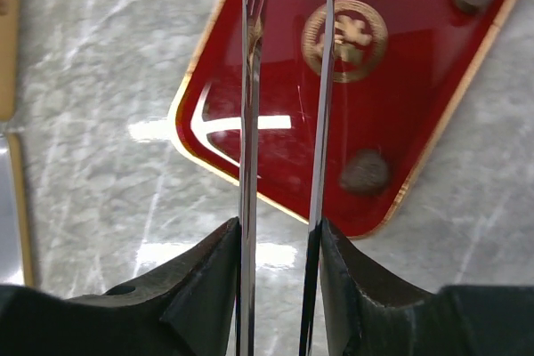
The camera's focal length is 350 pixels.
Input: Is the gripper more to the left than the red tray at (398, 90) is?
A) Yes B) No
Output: A) Yes
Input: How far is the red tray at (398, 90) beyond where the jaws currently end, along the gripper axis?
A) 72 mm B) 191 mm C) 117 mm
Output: C) 117 mm
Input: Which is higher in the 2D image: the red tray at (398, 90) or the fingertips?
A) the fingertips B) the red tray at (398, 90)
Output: B) the red tray at (398, 90)
